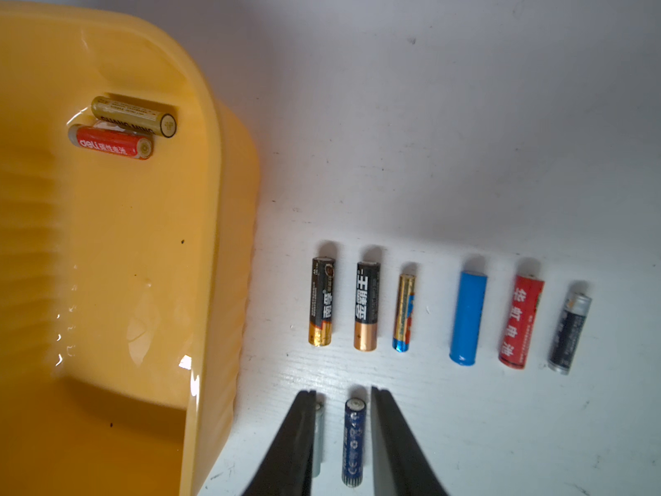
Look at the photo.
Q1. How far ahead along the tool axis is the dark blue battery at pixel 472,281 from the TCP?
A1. 2.5 inches

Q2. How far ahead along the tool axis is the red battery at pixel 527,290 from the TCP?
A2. 2.4 inches

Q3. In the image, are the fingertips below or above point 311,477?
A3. Above

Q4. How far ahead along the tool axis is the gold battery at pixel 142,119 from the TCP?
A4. 4.5 inches

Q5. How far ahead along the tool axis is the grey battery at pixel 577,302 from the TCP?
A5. 2.3 inches

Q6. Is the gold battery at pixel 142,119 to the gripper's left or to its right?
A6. Left

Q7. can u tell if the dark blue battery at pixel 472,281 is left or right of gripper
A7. Right

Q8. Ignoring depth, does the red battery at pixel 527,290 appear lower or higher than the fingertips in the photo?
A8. Higher

